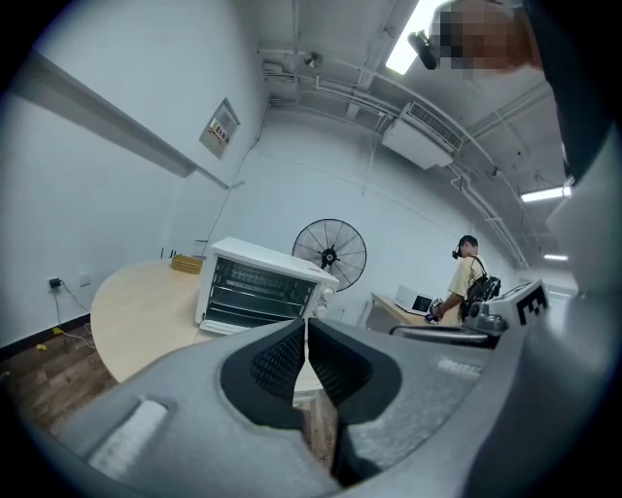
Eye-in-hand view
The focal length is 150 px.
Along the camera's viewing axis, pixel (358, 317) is 6.7 ft out.
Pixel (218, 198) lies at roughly 5.7 ft from the camera.
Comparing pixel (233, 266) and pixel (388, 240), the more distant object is pixel (388, 240).
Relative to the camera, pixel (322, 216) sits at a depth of 6.5 ft.
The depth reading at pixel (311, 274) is 1.5 ft.
